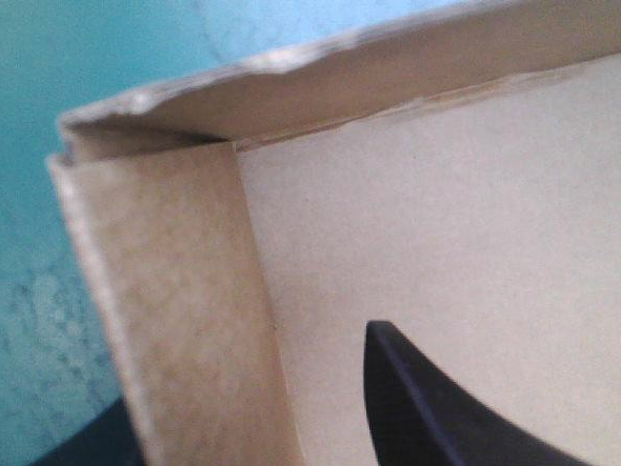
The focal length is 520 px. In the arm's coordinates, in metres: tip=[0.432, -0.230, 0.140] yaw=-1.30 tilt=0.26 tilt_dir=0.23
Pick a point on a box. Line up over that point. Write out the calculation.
Box: at (453, 189)
Spot straight below the gripper: (282, 297)
Gap right in the image ≈ 0.058 m
Gap up in the image ≈ 0.036 m
Image right, in the arm's axes = (cos(yaw), sin(yaw)) = (cos(-1.30), sin(-1.30)) = (0.267, -0.964)
Image up, in the arm's axes = (-sin(yaw), cos(yaw)) = (0.964, 0.267)
Move = gap right × image right + gap up × image up = 0.058 × (0.267, -0.964) + 0.036 × (0.964, 0.267) = (0.050, -0.046) m
New position = tip + move = (0.432, -0.230) + (0.050, -0.046) = (0.482, -0.276) m
Length of the move = √(0.050² + (-0.046)²) = 0.068 m
Lined up before moving (within 0.02 m)? 0.068 ≥ 0.02, so no
